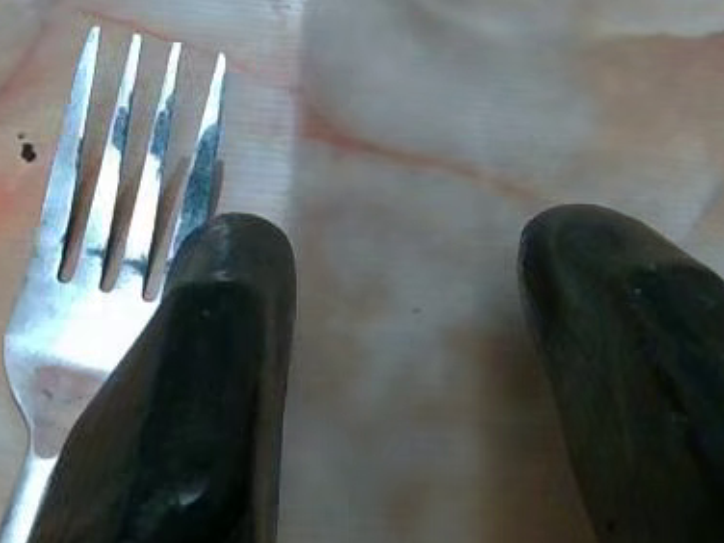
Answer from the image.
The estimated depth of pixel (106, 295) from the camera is 11 centimetres.
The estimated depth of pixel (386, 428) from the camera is 11 centimetres.
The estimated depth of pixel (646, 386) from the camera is 7 centimetres.
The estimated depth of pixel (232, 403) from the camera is 6 centimetres.
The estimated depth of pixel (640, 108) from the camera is 14 centimetres.
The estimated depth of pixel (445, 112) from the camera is 13 centimetres.
